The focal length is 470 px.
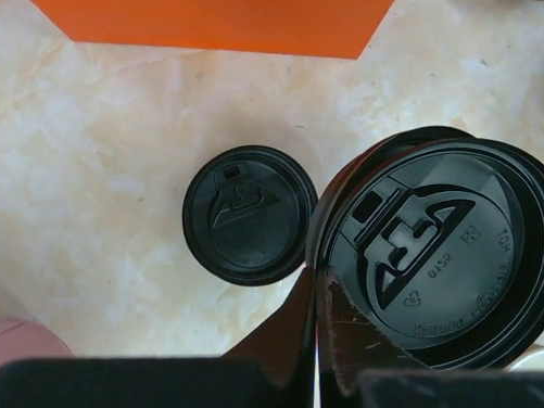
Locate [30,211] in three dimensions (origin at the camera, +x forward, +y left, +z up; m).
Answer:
(0.354, 0.172, -0.005)

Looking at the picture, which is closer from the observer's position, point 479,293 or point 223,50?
point 479,293

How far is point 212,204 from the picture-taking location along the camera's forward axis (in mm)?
307

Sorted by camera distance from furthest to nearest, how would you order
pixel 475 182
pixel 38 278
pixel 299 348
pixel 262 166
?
pixel 38 278 > pixel 262 166 > pixel 475 182 > pixel 299 348

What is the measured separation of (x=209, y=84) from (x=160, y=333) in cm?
18.9

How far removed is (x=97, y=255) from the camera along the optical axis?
354 mm

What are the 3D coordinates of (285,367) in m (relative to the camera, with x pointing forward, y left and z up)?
(0.073, -0.002, -0.026)

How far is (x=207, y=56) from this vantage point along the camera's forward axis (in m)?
0.359

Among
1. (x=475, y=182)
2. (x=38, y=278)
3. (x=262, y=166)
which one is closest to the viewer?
(x=475, y=182)

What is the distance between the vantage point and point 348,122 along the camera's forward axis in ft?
1.181

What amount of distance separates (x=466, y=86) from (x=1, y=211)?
0.361 meters

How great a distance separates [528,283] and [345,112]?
0.731ft

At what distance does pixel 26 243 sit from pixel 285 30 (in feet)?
0.777

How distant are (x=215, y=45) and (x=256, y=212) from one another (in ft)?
0.425

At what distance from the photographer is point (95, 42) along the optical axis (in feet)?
1.171

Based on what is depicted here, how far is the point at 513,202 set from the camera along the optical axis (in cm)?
16.3

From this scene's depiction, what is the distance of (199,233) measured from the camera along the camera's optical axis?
11.90 inches

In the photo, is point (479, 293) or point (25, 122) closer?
point (479, 293)

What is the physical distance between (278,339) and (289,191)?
0.236 metres

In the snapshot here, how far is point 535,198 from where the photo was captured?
15.7 cm

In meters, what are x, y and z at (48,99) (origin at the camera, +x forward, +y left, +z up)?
(0.356, 0.160, 0.075)

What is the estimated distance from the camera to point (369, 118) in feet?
1.182

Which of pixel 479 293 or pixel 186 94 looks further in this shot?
pixel 186 94
